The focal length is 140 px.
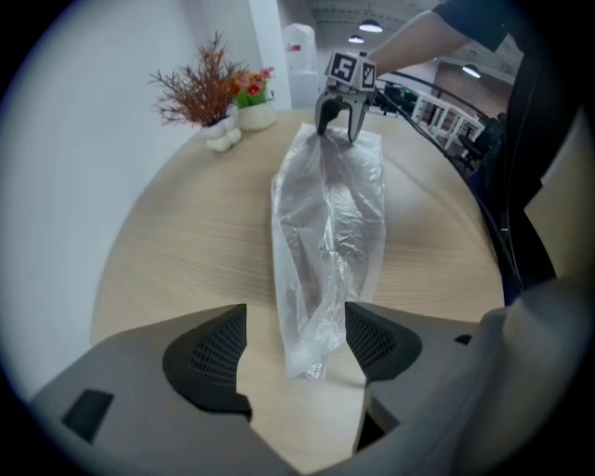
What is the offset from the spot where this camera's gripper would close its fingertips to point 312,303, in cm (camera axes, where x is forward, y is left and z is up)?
(4.5, -1.3, -2.7)

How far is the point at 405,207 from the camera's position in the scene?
20.2 cm

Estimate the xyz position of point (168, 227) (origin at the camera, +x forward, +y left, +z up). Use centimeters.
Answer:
(24.3, 27.1, 1.8)

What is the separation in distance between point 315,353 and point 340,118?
0.594 m

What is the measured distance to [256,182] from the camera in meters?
0.263

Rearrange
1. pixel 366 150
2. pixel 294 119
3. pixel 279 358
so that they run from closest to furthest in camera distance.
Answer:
pixel 279 358
pixel 366 150
pixel 294 119

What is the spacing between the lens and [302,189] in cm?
23.9

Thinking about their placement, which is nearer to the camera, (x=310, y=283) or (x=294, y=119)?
(x=310, y=283)

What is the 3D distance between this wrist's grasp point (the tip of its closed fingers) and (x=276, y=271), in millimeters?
75

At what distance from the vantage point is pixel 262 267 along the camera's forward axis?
0.183m

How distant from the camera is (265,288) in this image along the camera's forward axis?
16.9cm

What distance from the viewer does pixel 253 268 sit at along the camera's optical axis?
18.4cm

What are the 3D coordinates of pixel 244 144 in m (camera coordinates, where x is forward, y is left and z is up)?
(0.351, 0.146, 0.262)

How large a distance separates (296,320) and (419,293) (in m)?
0.165

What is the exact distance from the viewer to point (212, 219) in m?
0.233

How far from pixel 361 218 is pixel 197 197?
0.328 meters

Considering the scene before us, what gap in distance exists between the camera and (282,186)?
0.813 feet

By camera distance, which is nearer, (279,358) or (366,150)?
(279,358)

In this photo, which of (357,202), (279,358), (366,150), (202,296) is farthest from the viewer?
(366,150)

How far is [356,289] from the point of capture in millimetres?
157

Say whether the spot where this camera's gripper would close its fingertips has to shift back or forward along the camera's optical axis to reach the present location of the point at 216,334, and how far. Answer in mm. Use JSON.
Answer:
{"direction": "back", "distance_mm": 56}

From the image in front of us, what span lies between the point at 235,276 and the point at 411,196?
324 millimetres

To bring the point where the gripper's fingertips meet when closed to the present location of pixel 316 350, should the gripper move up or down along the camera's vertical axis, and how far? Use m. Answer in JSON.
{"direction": "down", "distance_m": 0.075}

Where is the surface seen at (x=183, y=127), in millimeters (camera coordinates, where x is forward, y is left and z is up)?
(417, 476, 462)

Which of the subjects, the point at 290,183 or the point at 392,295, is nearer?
the point at 392,295

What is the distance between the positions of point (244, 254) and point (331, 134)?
1.211 feet

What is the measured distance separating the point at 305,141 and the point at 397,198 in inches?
9.97
